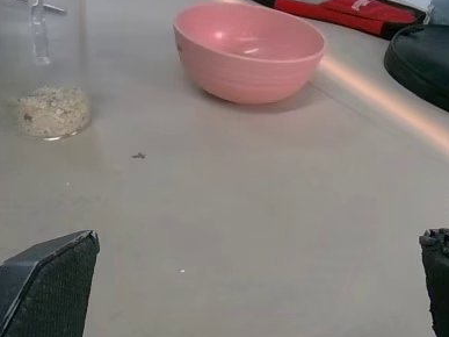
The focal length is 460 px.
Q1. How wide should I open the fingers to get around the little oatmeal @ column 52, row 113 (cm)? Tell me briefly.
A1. The little oatmeal @ column 52, row 113 has a width of 3.8 centimetres.

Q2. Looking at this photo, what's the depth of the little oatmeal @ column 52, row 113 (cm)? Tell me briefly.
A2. The distance from the camera to the little oatmeal @ column 52, row 113 is 33.1 centimetres.

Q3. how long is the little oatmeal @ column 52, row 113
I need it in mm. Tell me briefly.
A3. In real life, the little oatmeal @ column 52, row 113 is about 54 millimetres long.

